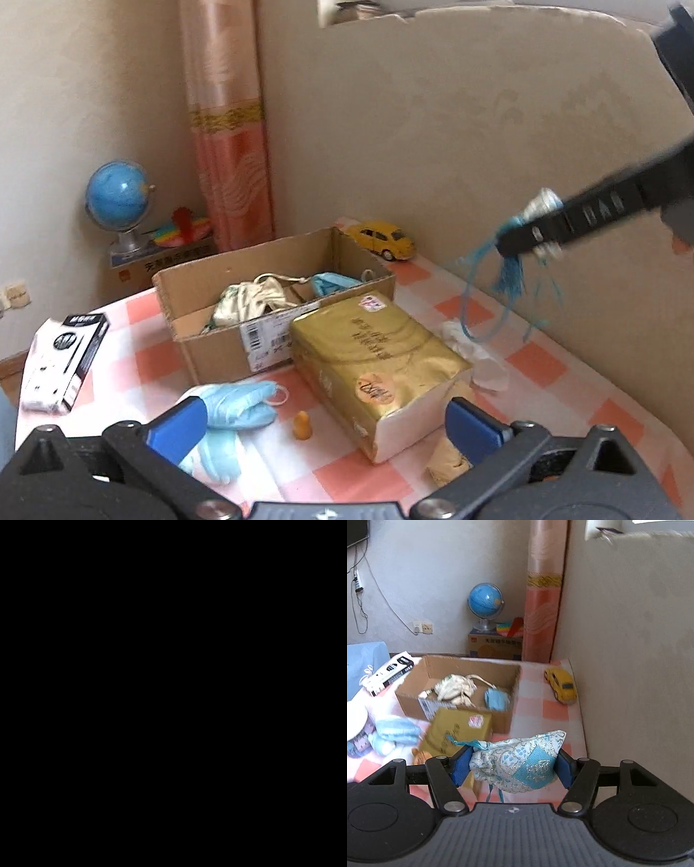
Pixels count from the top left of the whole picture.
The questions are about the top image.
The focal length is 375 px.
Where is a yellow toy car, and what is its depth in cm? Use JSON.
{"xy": [383, 238], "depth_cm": 52.7}
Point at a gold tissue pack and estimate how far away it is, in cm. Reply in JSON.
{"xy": [375, 361], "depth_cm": 27.9}
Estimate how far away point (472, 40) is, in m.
0.325
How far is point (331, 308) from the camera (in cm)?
33.7
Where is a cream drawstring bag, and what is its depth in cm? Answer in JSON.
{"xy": [250, 298], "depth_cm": 39.9}
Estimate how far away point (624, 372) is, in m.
0.304
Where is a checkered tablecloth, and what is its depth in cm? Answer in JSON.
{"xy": [581, 376], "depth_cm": 32.4}
